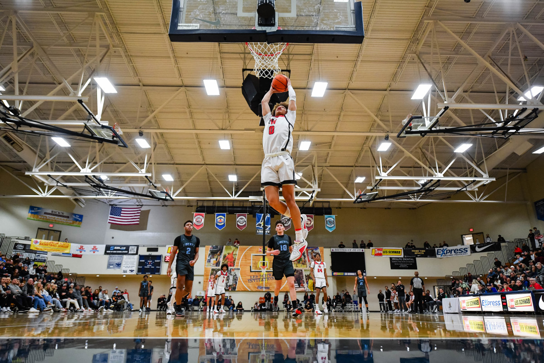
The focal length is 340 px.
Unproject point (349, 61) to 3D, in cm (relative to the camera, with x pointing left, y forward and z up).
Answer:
(-292, 1282, 451)

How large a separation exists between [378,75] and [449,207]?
16704 mm

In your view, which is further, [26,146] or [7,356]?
[26,146]

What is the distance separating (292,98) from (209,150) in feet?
51.8

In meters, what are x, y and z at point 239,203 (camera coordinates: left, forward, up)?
(2.68, 28.17, -1.85)

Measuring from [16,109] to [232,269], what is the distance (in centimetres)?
1615

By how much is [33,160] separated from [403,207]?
2653 centimetres

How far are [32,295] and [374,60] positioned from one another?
50.4ft

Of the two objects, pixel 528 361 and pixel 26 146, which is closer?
pixel 528 361

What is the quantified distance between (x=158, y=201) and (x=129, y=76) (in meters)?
15.9

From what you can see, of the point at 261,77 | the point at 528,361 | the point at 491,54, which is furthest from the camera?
the point at 491,54

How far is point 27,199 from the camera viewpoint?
22.1m

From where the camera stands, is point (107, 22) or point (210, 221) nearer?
point (107, 22)

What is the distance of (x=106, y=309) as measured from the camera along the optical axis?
752 inches

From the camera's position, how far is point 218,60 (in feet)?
41.7

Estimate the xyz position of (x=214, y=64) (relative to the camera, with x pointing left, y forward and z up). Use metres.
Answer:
(2.22, 13.09, 4.50)

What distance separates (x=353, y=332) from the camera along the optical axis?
3287mm

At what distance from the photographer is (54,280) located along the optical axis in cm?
1688

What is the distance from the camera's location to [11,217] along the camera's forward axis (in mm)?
20984

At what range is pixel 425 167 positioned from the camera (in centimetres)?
1590

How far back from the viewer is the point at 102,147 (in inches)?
730

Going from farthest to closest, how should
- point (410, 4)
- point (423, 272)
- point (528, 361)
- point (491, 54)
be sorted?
point (423, 272)
point (491, 54)
point (410, 4)
point (528, 361)

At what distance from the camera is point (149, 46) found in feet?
40.2
